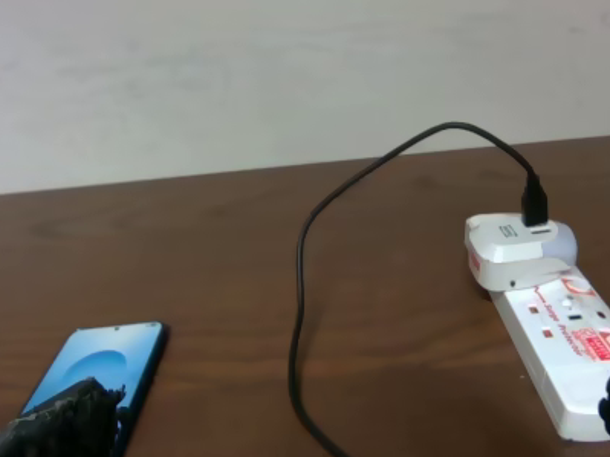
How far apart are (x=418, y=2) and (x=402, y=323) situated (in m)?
0.355

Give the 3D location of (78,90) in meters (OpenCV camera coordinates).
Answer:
(-0.252, -0.154, 0.574)

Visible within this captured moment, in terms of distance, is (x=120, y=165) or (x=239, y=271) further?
(x=120, y=165)

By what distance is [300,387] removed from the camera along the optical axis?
0.318 m

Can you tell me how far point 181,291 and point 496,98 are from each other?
1.353ft

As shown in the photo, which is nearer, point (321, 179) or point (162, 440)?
point (162, 440)

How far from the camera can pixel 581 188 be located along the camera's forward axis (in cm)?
48.2

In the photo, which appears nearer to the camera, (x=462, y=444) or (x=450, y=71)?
(x=462, y=444)

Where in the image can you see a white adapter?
(503, 246)

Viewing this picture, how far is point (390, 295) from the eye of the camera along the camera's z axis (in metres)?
0.381

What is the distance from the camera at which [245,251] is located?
46.3 cm

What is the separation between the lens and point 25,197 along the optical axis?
2.085ft

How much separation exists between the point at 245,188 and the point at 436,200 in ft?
0.714

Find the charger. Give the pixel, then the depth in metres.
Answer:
(298,312), 0.373 metres

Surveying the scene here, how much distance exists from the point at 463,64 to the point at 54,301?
47.8cm

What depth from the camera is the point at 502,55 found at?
1.788ft

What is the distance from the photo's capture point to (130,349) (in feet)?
1.178

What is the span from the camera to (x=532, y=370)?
0.290 m

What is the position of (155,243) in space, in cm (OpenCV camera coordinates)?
(-14.5, 1.5, 49.8)
